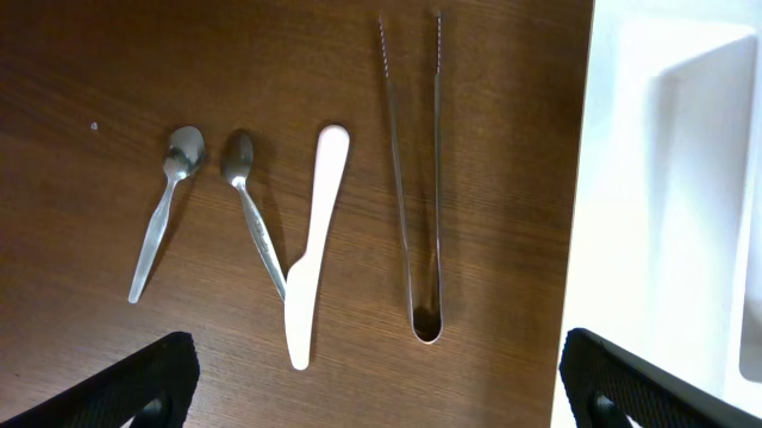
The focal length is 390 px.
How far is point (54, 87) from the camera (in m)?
0.298
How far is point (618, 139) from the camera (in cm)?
26.2
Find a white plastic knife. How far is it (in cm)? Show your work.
Position in the image: (303, 277)
Edge pixels: (290, 359), (333, 125)
Size in pixels = sqrt((333 - 290)**2 + (359 - 125)**2) = 238 px
Real size ~ 17.1 cm
Distance = focal length * real size / size in pixels = 390 * 17.1 / 238 = 28.0 cm
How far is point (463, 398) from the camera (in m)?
0.268
